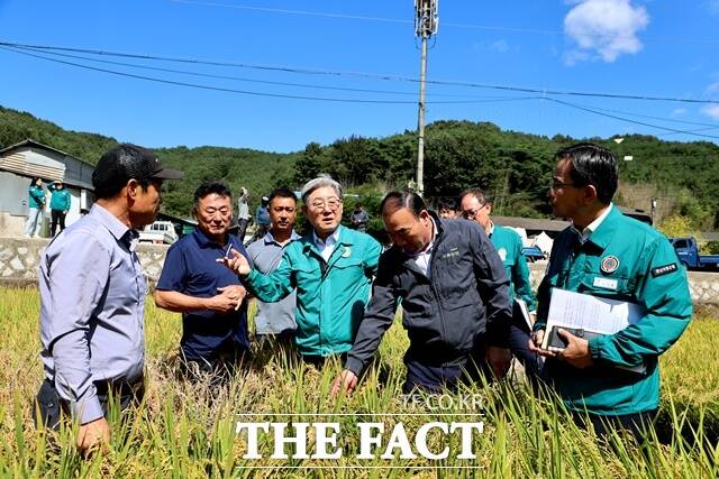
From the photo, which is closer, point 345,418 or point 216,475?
point 216,475

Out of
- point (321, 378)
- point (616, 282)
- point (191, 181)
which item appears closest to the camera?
point (616, 282)

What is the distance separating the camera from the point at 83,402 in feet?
5.33

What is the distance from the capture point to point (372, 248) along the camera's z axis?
9.39 feet

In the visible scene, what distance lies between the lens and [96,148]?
54344 mm

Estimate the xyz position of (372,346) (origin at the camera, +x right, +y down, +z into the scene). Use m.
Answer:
(0.06, 0.50, 2.51)

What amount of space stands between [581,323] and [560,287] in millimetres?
211

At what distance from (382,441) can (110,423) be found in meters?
0.97

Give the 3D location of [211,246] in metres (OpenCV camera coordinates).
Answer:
(-0.81, 0.04, 2.94)

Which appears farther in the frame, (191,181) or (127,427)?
(191,181)

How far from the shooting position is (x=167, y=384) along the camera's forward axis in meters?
2.48

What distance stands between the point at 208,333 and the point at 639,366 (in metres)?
2.06

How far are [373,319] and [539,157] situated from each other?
6378 centimetres

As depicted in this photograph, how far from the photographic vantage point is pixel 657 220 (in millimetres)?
46562

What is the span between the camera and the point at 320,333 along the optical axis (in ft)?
8.98

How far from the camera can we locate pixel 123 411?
74.8 inches

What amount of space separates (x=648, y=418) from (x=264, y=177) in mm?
64083

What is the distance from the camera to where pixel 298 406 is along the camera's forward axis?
214cm

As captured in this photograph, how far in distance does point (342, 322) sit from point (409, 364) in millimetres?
420

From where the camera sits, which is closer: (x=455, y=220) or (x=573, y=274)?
(x=573, y=274)

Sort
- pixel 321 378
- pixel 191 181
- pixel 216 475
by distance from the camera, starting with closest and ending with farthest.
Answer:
pixel 216 475 < pixel 321 378 < pixel 191 181

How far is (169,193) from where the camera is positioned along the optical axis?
190 ft

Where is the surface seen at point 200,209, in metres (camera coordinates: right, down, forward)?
(-0.88, -0.17, 2.95)
